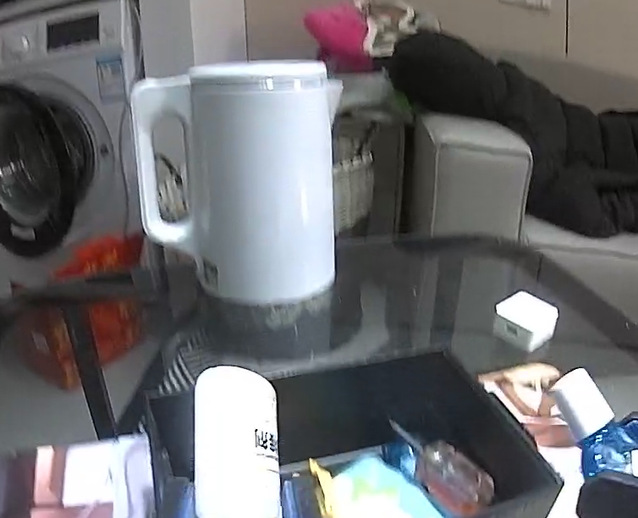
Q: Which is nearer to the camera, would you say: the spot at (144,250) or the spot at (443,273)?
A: the spot at (443,273)
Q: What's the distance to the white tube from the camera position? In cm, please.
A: 10.3 centimeters
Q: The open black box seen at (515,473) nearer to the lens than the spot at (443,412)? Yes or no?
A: yes
